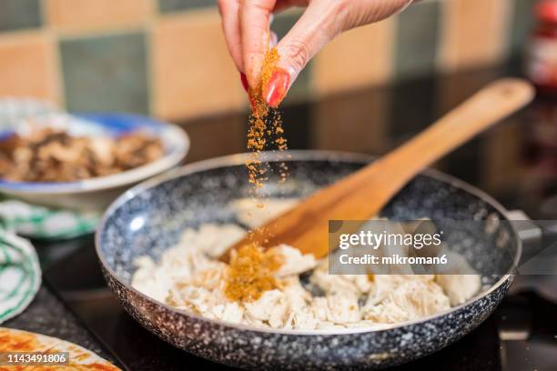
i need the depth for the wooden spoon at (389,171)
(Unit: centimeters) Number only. 69.8
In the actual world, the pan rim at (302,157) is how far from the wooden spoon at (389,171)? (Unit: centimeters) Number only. 7.7
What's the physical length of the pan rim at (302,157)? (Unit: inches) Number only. 11.6
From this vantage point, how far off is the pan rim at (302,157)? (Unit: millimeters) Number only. 748
